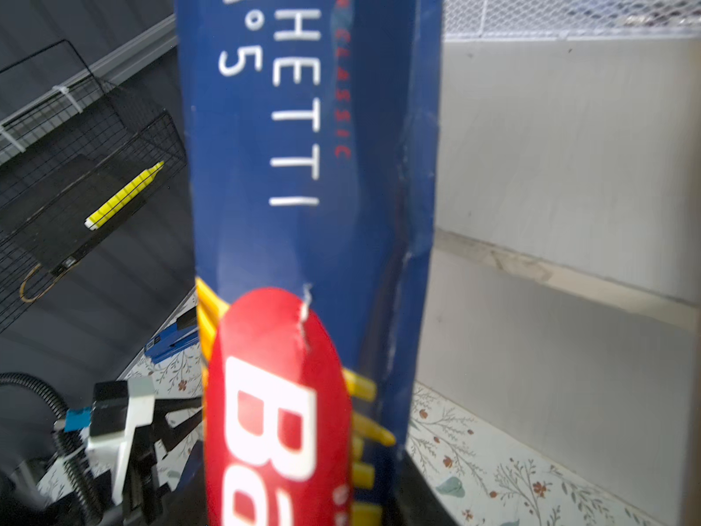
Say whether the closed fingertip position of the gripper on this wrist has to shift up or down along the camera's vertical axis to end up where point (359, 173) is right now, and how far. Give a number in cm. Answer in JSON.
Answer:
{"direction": "up", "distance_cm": 6.5}

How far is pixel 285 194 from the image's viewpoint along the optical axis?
0.055m

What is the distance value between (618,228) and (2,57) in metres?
0.613

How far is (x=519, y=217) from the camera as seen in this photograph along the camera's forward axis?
0.535ft

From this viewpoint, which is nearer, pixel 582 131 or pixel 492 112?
pixel 582 131

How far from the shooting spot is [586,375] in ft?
1.247

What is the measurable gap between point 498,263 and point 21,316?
2.086 ft

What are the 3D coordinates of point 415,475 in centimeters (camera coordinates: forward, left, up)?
(7.6, -1.5, -4.9)

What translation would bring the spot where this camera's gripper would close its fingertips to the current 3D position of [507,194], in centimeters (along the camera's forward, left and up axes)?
(7.8, -9.8, 8.3)

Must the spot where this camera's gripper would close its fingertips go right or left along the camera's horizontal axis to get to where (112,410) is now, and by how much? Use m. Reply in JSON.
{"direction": "left", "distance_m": 0.180}

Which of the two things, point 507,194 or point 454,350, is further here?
point 454,350

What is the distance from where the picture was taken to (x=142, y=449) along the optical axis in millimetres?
258

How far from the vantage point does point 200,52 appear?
0.197 ft

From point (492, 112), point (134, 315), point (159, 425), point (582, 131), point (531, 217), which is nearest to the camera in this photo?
point (531, 217)

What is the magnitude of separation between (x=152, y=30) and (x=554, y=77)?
56.1cm

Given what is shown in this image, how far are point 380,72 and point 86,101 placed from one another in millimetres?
527

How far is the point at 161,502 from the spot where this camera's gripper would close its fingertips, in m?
0.293

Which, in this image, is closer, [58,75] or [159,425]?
[159,425]

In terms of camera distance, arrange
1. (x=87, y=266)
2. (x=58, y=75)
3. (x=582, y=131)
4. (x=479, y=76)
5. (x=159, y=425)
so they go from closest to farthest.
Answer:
(x=582, y=131), (x=479, y=76), (x=159, y=425), (x=58, y=75), (x=87, y=266)

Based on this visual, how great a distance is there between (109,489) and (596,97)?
0.464 metres

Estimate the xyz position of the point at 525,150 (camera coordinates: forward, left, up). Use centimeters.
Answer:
(18.9, -10.1, 6.2)

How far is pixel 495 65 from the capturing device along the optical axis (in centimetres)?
24.6

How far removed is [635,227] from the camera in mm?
151

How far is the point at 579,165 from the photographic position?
177 mm

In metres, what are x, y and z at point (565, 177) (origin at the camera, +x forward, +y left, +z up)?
(0.173, -0.112, 0.042)

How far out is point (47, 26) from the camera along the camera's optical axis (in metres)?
0.331

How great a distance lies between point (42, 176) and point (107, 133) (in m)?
0.110
